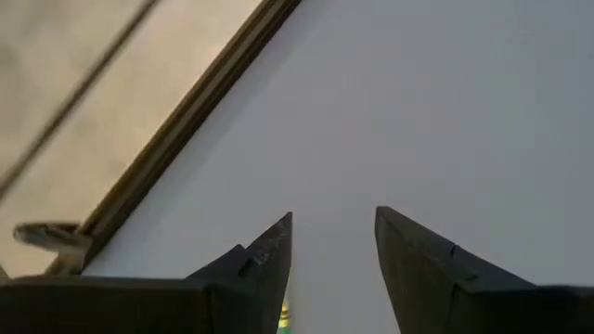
Estimate the real-world distance between the surface at (179, 275) and the surface at (541, 165). Approximately 29.6 centimeters
What's the distance from my viewpoint to the surface at (179, 275)? Approximately 25.7 centimeters
From the camera, how far is the surface at (456, 140)? Approximately 23.0 centimeters
Any idea how far the surface at (485, 83) is from the surface at (251, 119)? Approximately 19.5 centimeters
Estimate depth: the surface at (541, 165). Approximately 21.4 centimeters
Give the depth of the surface at (485, 83) relative to the camera. Approximately 23.3 centimeters
